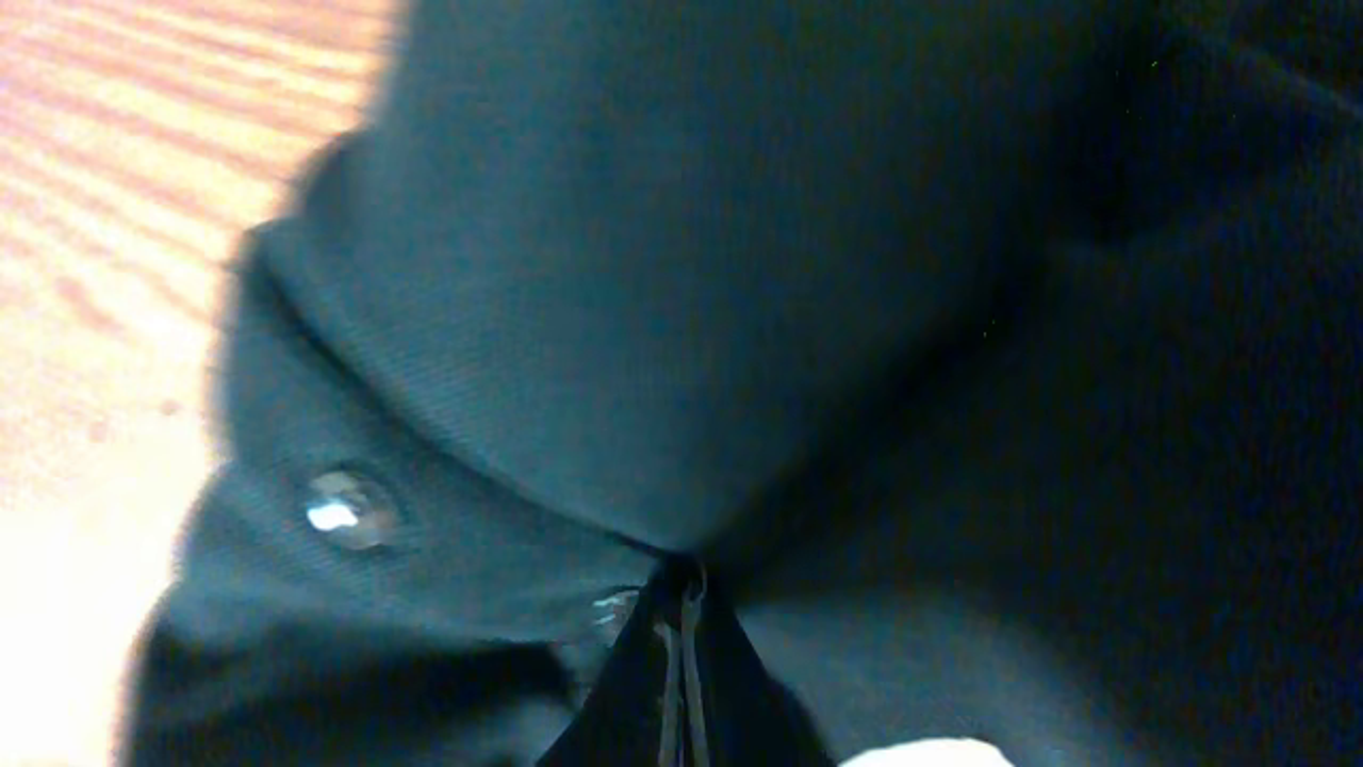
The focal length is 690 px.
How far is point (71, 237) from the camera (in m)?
0.20
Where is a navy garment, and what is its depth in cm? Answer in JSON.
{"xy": [840, 299], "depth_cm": 12.6}
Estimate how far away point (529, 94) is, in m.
0.13
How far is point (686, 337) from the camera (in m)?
0.13
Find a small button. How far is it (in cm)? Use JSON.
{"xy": [352, 510], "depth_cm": 14.8}
